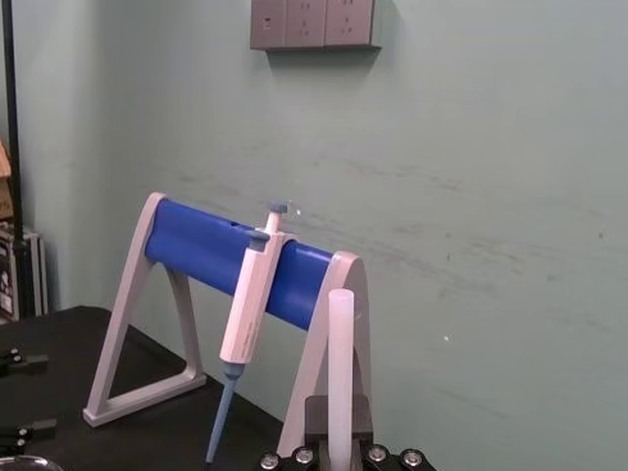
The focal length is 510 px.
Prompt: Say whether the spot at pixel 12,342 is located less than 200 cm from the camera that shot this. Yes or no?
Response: Yes

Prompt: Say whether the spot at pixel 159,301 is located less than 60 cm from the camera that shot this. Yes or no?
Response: No

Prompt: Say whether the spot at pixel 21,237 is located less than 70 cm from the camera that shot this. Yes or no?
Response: No

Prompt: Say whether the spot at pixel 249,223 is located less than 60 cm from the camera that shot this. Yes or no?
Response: No

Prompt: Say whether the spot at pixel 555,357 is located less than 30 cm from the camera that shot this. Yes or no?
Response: No

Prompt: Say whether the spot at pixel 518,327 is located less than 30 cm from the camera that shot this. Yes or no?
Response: No

